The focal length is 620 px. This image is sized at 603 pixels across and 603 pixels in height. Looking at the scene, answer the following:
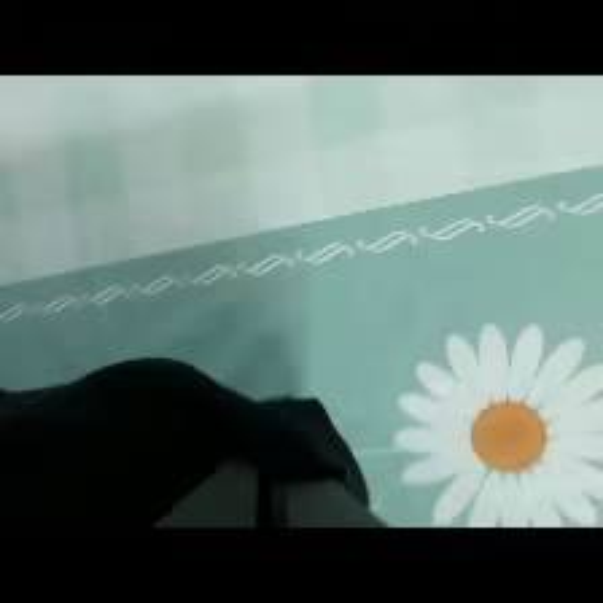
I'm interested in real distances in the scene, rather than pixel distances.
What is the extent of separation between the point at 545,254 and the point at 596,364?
2.52 inches

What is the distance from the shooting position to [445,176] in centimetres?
34.5

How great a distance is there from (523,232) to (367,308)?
9.3 cm

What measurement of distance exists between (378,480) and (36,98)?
319 mm

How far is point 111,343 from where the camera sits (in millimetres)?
396

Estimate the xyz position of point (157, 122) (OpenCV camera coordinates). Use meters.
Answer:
(-0.065, -0.132, 0.382)

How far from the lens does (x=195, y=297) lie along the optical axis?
381 mm

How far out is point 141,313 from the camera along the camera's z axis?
1.281ft

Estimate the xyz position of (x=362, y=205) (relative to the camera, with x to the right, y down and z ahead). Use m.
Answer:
(0.058, -0.075, 0.356)

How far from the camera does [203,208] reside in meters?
0.38

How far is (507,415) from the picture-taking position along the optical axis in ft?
1.10

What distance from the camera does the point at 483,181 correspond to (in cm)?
34.1

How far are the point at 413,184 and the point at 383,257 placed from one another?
0.04 m

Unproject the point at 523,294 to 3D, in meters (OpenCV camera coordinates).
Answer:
(0.142, -0.022, 0.335)

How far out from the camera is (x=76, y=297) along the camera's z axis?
0.40 m

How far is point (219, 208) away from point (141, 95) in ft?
0.28

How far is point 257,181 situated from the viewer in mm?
370

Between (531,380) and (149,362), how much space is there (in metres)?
0.22
